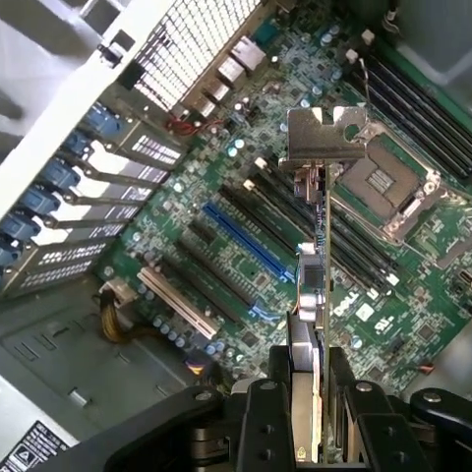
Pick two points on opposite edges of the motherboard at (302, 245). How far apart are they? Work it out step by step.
True size ≈ 30.9 cm
Opposite edges: (195, 365), (440, 93)
Apparent size = √((440 − 195)² + (365 − 93)²) = 366 px
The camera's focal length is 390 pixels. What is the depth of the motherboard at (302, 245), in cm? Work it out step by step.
Depth = focal length × true size / apparent size = 390 × 30.9 / 366 = 32.9 cm
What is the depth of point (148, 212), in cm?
34.7
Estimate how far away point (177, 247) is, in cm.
33.7
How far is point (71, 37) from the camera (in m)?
0.345
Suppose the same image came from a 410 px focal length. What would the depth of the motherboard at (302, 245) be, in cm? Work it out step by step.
Depth = focal length × true size / apparent size = 410 × 30.9 / 366 = 34.6 cm
